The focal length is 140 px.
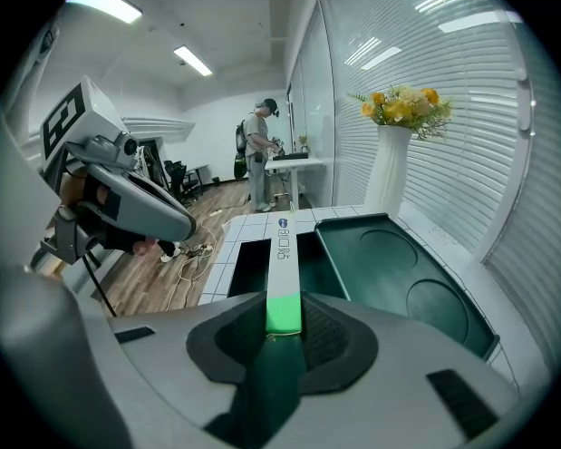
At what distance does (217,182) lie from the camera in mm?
3908

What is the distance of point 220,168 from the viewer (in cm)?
372.0

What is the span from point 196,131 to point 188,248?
141.90 inches

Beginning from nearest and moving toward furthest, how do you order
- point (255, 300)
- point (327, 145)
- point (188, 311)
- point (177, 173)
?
point (188, 311)
point (255, 300)
point (327, 145)
point (177, 173)

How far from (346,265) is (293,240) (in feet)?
0.259

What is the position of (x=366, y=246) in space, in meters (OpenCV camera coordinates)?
(0.117, 0.030, 0.167)

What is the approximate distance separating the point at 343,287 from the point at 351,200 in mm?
934

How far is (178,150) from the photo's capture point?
10.466ft

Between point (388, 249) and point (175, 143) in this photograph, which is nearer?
point (388, 249)

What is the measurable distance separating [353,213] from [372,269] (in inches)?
10.94

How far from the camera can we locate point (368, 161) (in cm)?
64.2

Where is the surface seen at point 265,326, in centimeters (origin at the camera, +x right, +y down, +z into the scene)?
(-1.1, 7.3, 8.5)

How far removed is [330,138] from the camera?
104.1 centimetres

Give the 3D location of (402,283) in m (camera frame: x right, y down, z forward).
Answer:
(0.132, 0.064, 0.111)

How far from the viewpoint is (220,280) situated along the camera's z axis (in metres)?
0.222

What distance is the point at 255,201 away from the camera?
2171 mm

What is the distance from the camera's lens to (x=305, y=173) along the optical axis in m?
2.242

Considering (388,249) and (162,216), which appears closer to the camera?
(162,216)

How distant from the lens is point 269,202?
2.359 meters

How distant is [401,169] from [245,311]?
0.347 meters

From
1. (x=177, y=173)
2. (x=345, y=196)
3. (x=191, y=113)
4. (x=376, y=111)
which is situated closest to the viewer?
(x=376, y=111)

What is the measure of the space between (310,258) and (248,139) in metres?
1.816
